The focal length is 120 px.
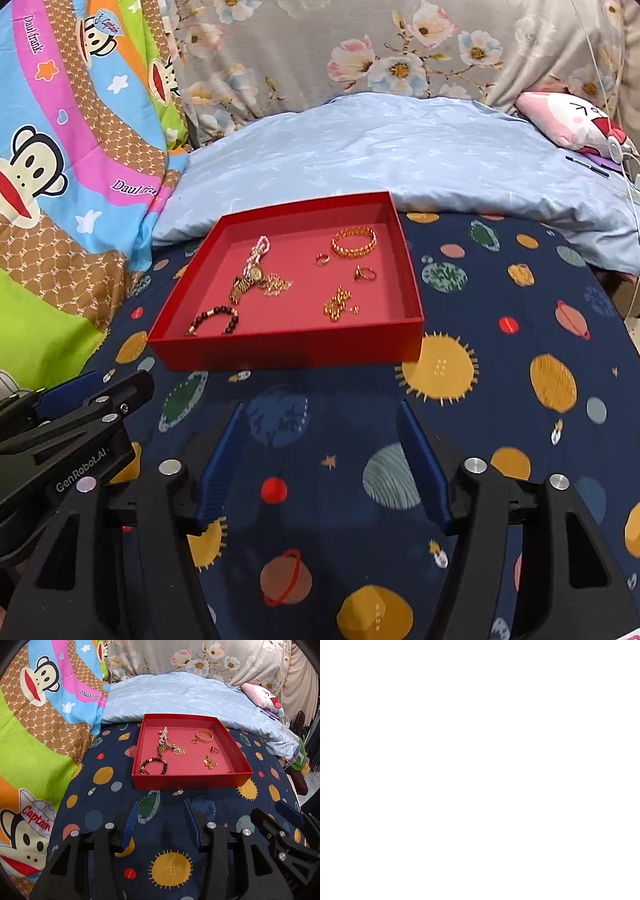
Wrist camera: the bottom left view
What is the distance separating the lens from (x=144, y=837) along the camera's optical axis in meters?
0.180

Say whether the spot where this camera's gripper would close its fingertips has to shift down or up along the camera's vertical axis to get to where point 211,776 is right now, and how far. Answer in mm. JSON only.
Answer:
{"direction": "up", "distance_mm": 22}

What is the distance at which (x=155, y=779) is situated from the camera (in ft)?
0.680

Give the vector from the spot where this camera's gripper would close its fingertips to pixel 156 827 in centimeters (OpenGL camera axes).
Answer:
(-0.6, -6.3, -6.1)

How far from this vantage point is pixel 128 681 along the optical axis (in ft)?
2.392

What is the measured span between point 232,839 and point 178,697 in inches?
23.44

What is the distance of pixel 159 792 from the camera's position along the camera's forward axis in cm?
23.6

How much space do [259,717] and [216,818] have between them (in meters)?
0.664

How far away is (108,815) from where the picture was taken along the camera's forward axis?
202 mm

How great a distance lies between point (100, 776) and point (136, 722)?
0.818 ft

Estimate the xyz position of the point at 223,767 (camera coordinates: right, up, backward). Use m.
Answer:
(0.157, 0.007, -0.279)

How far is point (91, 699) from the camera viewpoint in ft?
1.289

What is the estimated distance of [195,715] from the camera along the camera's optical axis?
13.95 inches

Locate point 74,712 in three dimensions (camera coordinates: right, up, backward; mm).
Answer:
(-300, 201, -319)

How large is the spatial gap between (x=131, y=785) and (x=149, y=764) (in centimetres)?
6.5

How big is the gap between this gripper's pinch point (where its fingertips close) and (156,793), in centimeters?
10.5

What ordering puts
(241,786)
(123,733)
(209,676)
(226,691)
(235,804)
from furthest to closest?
(209,676), (226,691), (123,733), (241,786), (235,804)

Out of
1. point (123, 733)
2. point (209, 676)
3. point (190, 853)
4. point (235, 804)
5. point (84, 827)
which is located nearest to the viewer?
point (190, 853)

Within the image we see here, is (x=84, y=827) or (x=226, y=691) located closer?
(x=84, y=827)

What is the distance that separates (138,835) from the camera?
183 millimetres

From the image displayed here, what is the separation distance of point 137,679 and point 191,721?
0.736 metres

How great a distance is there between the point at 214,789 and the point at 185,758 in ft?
0.343

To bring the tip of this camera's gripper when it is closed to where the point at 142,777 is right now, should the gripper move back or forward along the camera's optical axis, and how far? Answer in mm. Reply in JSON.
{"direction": "forward", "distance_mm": 73}

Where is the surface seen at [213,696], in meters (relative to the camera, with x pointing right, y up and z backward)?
(0.316, 0.436, -0.589)

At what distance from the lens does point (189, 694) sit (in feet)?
1.807

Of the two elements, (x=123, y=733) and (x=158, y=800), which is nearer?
(x=158, y=800)
